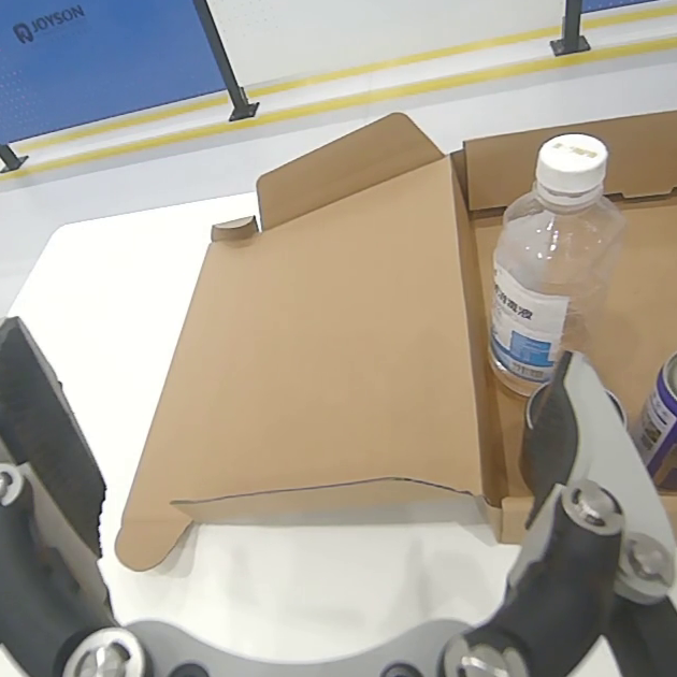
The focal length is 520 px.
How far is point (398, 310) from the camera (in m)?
0.376
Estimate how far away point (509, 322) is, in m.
0.311
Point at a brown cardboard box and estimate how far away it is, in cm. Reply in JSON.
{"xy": [331, 375], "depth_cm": 37.2}
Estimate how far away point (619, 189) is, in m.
0.434
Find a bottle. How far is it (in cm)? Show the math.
Position in the image: (560, 238)
Edge pixels: (496, 250), (608, 279)
Size in the image = √((608 − 496)² + (279 − 250)²) = 116 px
Real size ≈ 5.8 cm
Distance = focal length × real size ÷ size in the image = 520 × 5.8 ÷ 116 = 26.0 cm
